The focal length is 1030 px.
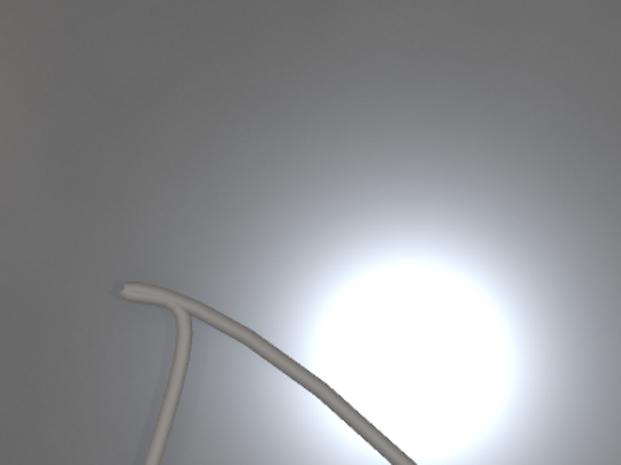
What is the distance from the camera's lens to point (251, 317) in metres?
0.197

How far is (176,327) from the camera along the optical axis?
0.647 ft

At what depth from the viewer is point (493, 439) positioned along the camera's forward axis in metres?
0.189

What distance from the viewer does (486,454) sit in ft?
0.620

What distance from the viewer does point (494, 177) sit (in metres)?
0.194

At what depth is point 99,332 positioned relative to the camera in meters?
0.201

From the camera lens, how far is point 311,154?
0.654ft

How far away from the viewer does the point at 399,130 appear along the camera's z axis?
0.198 metres

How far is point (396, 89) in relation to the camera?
0.651ft

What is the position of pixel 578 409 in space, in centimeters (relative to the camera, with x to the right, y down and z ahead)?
(4.9, 3.2, 18.8)
